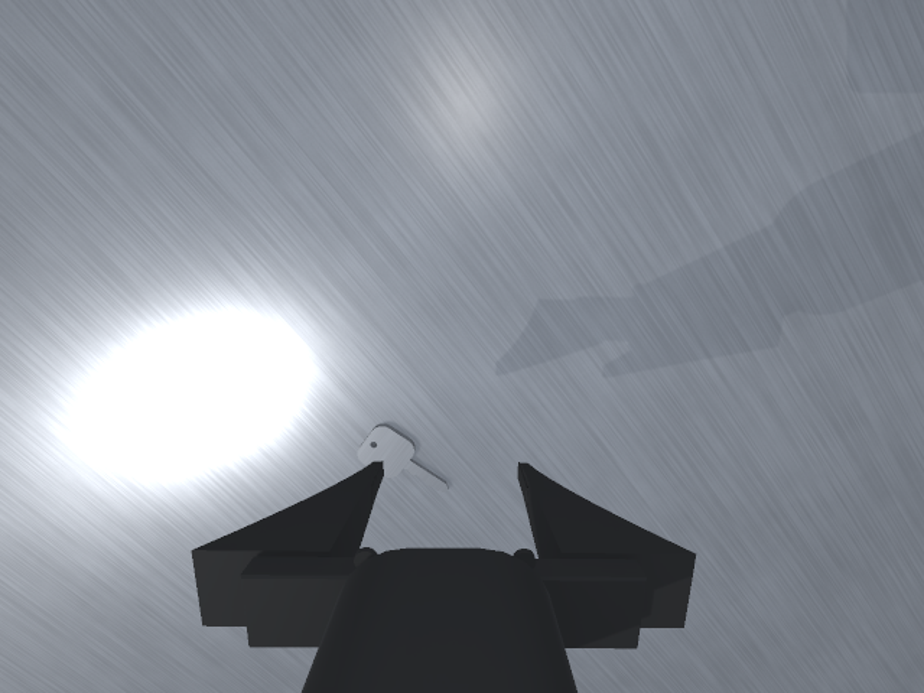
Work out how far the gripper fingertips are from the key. 6.9 cm.
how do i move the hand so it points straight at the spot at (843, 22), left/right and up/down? Right by 17.1 cm, up by 18.3 cm.
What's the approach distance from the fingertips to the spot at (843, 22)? 4.7 cm.
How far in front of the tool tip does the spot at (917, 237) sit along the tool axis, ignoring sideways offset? 5.1 cm.
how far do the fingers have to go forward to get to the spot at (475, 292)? 5.4 cm.
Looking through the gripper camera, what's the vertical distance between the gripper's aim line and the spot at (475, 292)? Up by 6.7 cm.
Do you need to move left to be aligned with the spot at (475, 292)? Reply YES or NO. NO.
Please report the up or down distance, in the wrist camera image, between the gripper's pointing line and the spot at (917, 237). Up by 9.4 cm.
